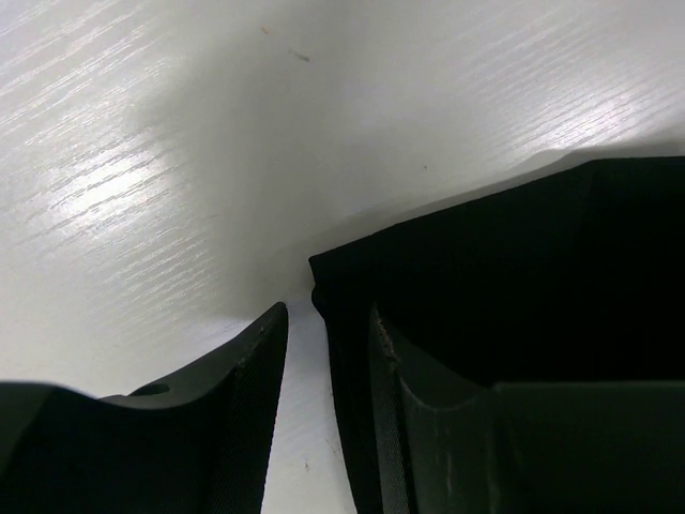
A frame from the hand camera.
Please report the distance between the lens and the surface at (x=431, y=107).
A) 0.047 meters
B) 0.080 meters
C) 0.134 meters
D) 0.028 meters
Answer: C
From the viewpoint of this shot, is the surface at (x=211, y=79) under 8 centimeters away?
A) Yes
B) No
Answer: B
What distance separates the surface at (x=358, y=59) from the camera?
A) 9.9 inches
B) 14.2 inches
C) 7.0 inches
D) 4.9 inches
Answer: D
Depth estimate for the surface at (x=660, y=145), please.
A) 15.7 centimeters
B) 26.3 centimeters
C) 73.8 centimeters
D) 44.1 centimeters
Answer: A
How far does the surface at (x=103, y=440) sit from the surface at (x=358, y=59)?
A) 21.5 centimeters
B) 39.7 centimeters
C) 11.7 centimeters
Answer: C
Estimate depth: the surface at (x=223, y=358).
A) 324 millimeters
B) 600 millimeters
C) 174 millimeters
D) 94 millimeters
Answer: D
